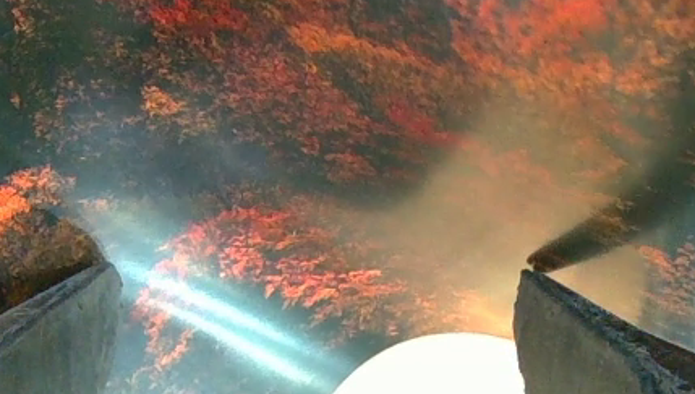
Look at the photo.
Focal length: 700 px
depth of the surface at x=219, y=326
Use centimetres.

16.8

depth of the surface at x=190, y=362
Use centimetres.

16.7

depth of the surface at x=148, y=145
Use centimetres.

12.6

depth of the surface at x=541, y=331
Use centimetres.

13.1

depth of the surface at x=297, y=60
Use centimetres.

11.1

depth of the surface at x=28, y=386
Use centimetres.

10.2

